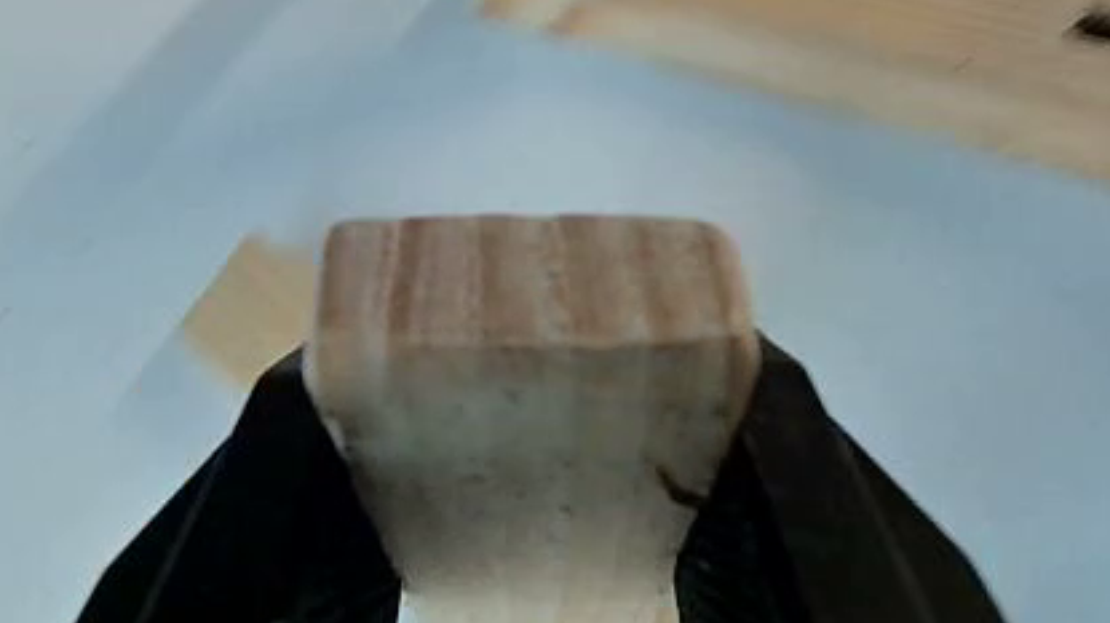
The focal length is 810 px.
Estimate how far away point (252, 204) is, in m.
0.251
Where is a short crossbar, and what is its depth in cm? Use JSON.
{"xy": [530, 386], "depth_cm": 6.2}
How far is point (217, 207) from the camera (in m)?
0.253
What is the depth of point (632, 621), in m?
0.093
